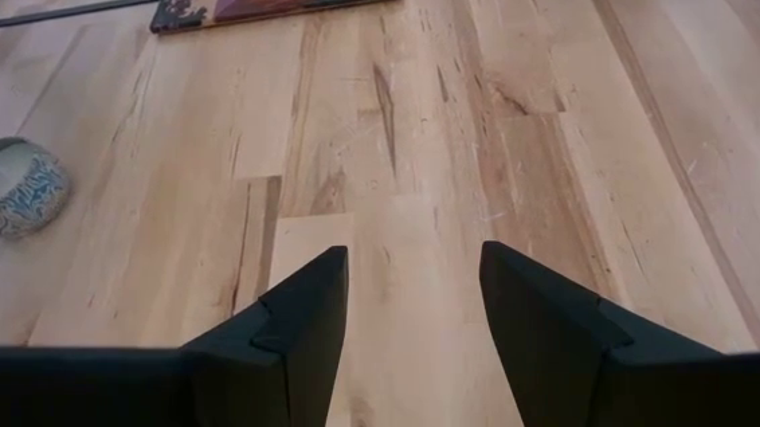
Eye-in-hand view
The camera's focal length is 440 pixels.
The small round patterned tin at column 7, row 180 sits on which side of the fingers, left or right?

left

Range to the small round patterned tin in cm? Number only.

25.4

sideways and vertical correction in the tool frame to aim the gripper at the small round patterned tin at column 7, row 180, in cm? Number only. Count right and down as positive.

(-23.0, 2.6)

